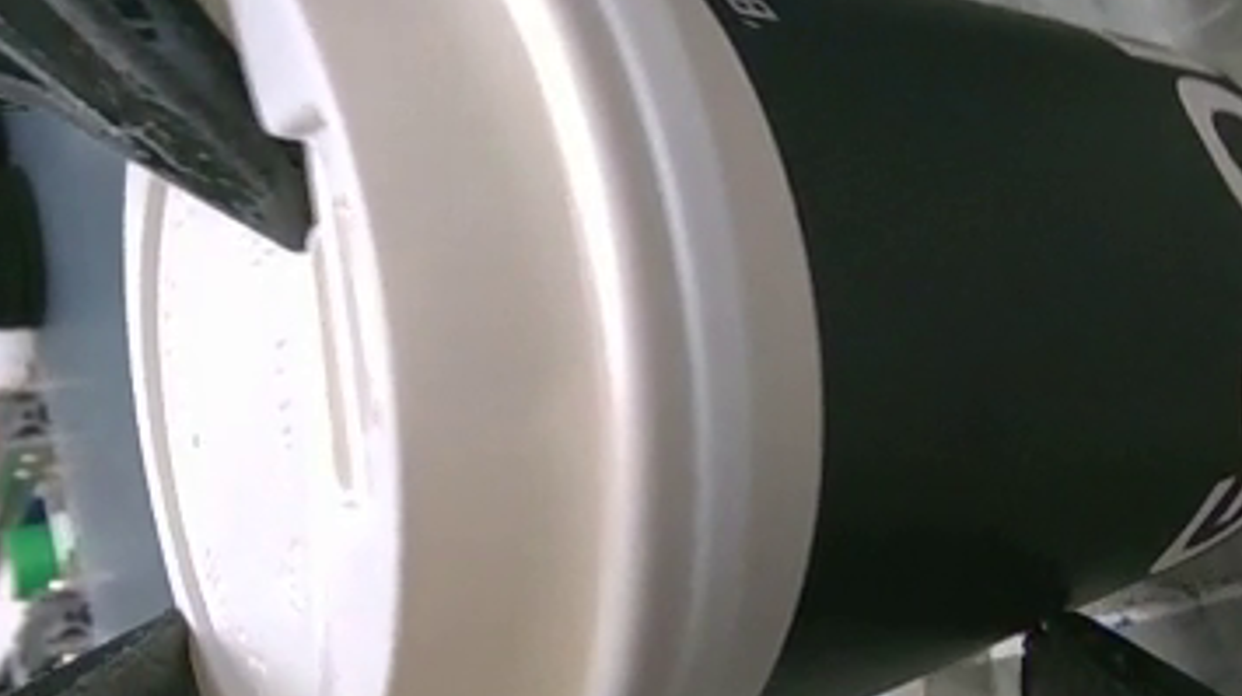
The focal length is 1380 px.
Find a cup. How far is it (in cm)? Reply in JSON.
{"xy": [767, 327], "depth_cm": 9.1}
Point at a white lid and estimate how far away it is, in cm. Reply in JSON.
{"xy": [481, 449], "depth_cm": 8.3}
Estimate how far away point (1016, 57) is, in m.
0.124
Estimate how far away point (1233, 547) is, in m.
0.175
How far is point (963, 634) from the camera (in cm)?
12.3
